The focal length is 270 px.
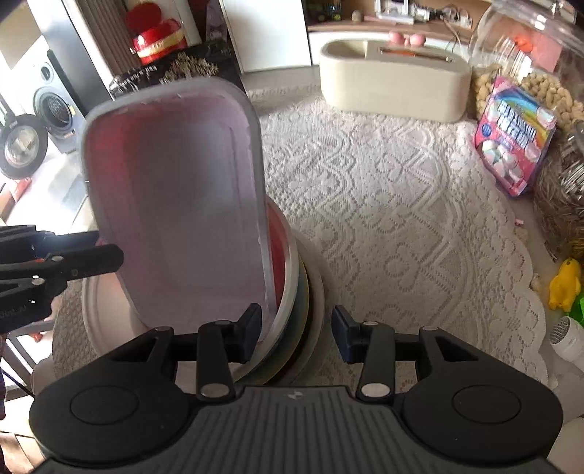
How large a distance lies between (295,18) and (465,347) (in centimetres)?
164.3

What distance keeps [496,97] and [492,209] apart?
167 mm

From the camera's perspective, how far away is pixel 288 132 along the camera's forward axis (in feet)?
1.306

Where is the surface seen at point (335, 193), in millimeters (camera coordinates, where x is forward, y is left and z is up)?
(322, -49, 64)

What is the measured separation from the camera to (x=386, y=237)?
282 mm

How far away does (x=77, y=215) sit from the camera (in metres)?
1.065

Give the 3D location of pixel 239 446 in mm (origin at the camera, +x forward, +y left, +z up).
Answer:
(40, 11, -38)

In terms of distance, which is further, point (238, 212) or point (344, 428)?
point (238, 212)

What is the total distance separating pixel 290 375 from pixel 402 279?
0.148 m

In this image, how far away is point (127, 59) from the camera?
994 mm

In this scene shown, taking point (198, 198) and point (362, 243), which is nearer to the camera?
point (198, 198)

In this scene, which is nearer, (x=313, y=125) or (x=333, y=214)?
(x=333, y=214)

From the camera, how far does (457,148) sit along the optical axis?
32.8 centimetres

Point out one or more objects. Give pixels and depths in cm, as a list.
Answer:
- pink candy pack (512, 140): 25.8 cm
- plate (175, 197): 16.2 cm

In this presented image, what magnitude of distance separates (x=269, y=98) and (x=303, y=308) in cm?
43.3

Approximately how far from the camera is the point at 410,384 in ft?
0.629

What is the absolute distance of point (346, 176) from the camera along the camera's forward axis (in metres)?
0.334

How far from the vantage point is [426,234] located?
0.276 metres
